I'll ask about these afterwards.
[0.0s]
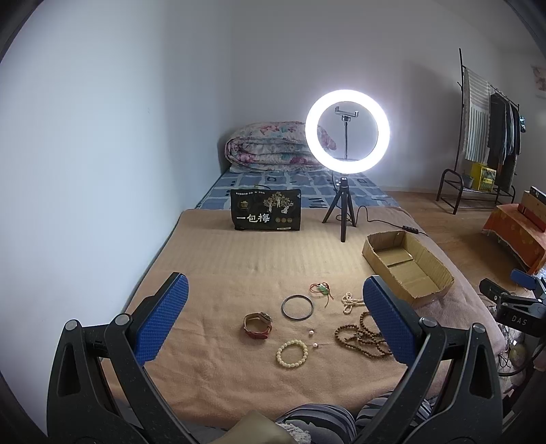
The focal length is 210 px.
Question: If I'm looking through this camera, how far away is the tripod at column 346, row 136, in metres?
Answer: 0.581 m.

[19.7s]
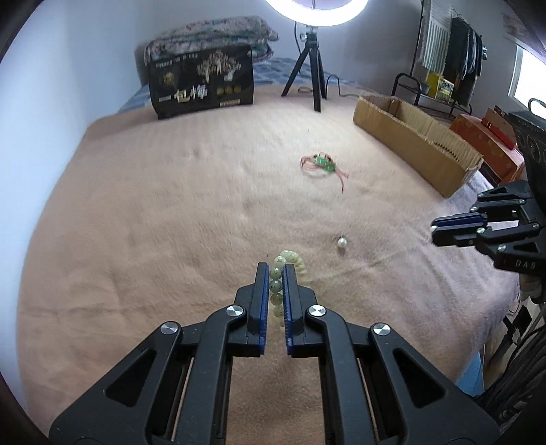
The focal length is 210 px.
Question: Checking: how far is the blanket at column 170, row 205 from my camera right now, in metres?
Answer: 0.221 m.

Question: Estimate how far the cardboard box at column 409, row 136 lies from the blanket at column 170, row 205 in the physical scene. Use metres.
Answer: 0.362 m.

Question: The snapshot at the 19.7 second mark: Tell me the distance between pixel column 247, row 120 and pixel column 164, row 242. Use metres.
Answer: 0.288 m.

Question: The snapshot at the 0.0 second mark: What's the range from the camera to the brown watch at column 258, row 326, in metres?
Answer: 0.396 m.

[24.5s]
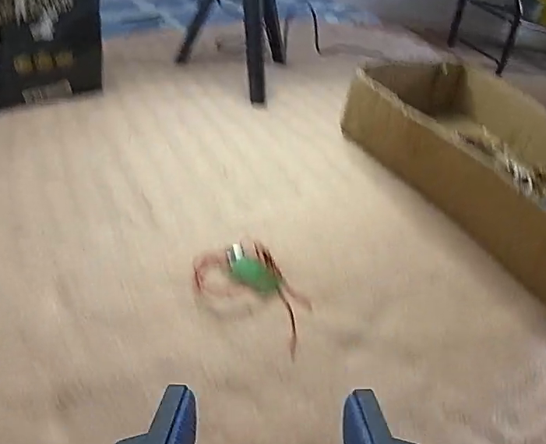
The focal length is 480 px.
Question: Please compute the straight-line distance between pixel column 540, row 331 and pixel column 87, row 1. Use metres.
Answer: 0.450 m.

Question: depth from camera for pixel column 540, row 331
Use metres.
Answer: 0.265 m.

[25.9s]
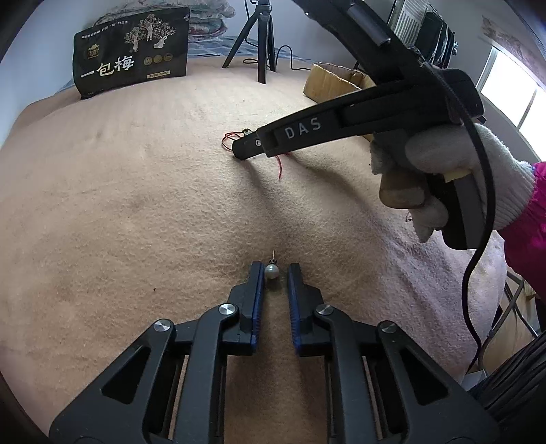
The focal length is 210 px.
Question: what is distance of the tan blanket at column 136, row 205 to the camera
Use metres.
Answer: 0.128 m.

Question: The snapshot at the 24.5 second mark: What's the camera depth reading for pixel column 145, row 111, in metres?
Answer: 0.414 m.

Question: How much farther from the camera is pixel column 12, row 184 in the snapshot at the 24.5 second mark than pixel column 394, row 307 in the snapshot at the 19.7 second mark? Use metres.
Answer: 0.160 m.

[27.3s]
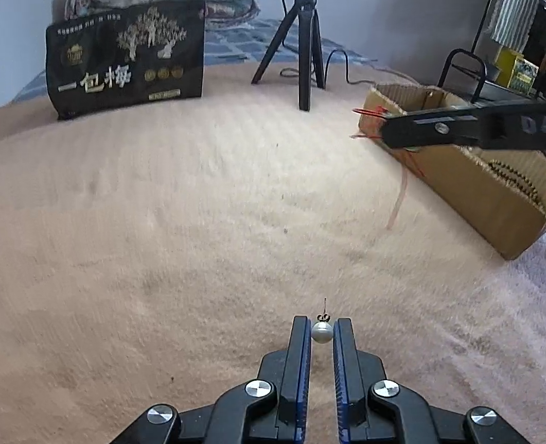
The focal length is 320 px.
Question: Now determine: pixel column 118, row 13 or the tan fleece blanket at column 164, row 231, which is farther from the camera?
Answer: Pixel column 118, row 13.

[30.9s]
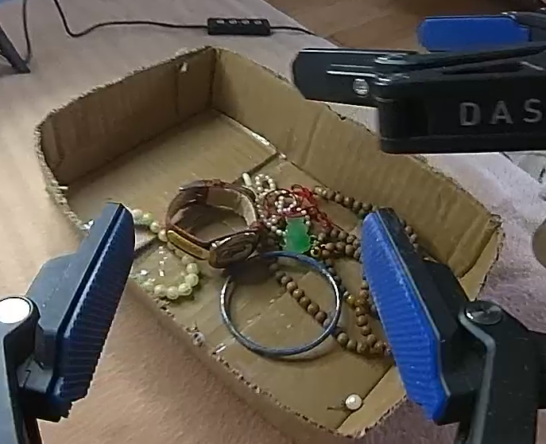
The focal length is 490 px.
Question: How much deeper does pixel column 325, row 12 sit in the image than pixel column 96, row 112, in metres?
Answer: 0.939 m.

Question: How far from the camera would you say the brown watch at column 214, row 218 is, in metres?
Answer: 0.329 m.

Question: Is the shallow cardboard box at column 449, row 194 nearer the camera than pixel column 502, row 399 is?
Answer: No.

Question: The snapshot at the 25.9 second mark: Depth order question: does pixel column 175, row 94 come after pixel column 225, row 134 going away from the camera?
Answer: Yes.

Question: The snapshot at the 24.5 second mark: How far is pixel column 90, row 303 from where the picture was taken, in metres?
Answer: 0.240 m.

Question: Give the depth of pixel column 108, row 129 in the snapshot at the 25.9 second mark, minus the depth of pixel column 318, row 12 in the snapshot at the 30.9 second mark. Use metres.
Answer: -1.067 m.

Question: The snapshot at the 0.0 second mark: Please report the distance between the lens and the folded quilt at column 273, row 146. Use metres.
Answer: 1.346 m.

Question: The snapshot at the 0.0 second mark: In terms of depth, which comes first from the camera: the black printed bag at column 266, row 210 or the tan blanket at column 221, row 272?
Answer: The tan blanket.

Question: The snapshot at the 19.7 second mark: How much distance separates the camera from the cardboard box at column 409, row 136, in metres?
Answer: 0.274 m.

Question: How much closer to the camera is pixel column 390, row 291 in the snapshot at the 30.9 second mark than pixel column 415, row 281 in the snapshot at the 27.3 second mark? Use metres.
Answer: 0.108 m.

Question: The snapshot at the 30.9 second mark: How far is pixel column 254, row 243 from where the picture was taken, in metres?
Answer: 0.303 m.

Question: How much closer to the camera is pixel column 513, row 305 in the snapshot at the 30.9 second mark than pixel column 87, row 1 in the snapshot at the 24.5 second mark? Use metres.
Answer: 0.074 m.

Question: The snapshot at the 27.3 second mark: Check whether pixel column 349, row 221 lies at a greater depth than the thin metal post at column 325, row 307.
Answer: Yes.

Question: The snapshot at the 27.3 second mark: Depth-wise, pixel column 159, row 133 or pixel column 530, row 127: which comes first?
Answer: Pixel column 530, row 127.

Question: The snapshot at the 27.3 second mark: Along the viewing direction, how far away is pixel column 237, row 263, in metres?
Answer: 0.214 m.

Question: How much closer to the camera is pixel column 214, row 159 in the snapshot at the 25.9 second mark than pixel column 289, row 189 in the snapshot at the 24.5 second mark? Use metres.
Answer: 0.172 m.

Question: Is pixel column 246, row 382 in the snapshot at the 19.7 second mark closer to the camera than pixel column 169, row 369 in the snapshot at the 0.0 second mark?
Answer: Yes.

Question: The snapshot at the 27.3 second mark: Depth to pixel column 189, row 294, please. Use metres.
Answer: 0.192 m.

